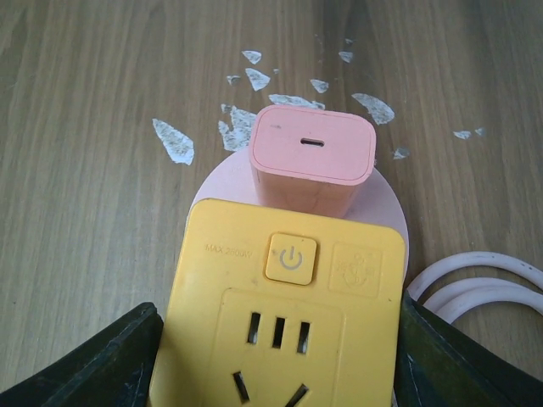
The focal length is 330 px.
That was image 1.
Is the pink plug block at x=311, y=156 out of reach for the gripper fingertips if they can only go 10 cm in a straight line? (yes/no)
no
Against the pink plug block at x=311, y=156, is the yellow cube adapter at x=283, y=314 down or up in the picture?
down
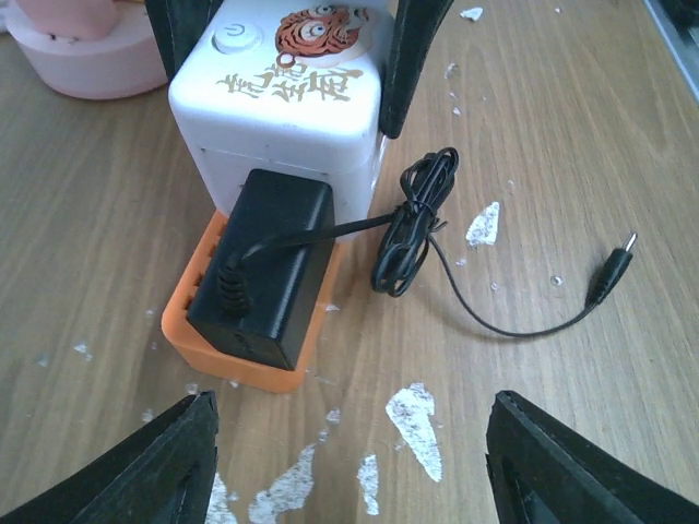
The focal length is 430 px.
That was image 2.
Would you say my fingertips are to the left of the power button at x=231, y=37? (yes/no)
no
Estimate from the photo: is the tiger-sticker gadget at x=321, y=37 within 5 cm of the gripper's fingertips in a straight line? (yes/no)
no
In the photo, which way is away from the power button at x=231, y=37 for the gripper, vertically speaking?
down
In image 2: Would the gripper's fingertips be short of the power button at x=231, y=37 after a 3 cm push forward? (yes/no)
yes
